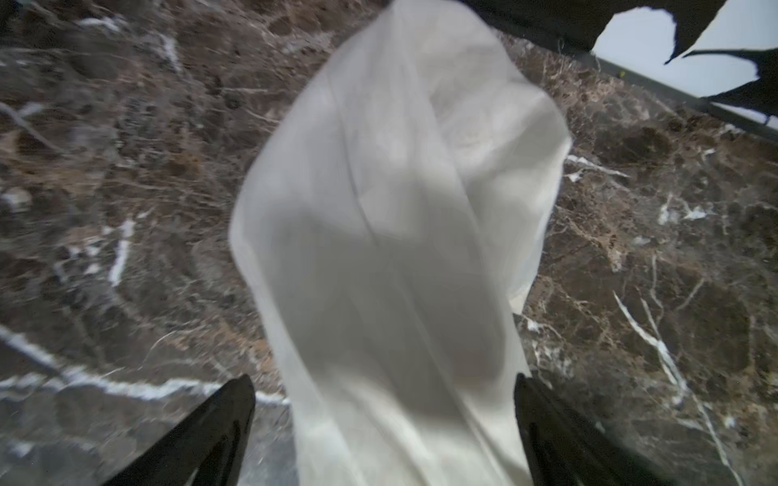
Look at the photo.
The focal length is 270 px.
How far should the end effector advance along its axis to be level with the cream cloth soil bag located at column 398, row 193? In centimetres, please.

2.7 centimeters

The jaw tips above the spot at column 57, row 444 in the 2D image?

yes

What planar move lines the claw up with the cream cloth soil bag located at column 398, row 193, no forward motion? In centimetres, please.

right 0.6 centimeters; up 5.8 centimeters

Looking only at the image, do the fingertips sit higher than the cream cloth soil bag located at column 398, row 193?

no

